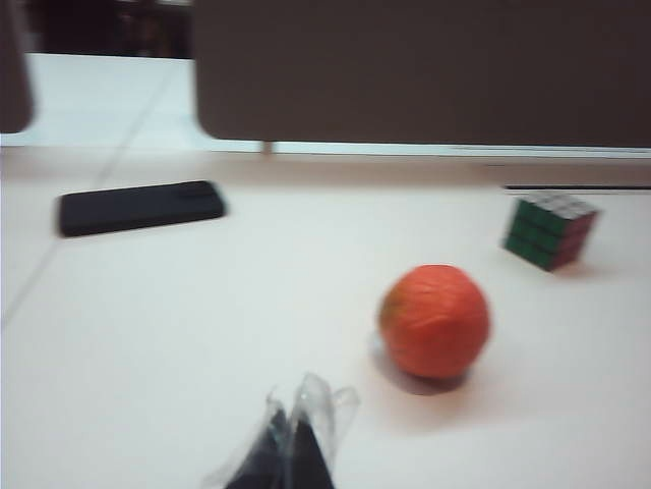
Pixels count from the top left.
does the camera sit more than 100 centimetres from the flat slab at pixel x=140, y=206
Answer yes or no. no
Which one's nearer, point x=92, y=165 or point x=108, y=473? Tell me briefly. Point x=108, y=473, it seems.
what depth is point x=442, y=299 at
Tell me briefly. Roughly 28.4 centimetres.
Need depth of the bumpy fruit at pixel x=434, y=321 from the camera. Answer in a sentence. It's about 27.9 centimetres away.
Point x=111, y=361 closer than 60 centimetres to the lens? Answer yes or no. yes
